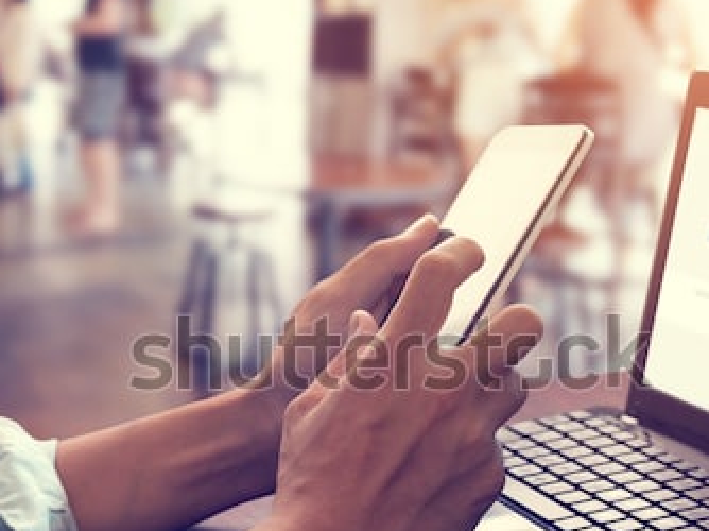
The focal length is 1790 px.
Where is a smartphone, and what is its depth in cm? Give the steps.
Position in the image: (510, 209)
Opposite edges: (446, 338), (550, 126)
Span in the image = √((550 - 446)² + (338 - 126)²) = 236 px
Real span ≈ 12.6 cm
Distance = focal length × real span / span in the image = 1790 × 12.6 / 236 = 95.6 cm
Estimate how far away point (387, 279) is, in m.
0.95
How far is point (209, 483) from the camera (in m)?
0.94
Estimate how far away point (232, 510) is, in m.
0.95
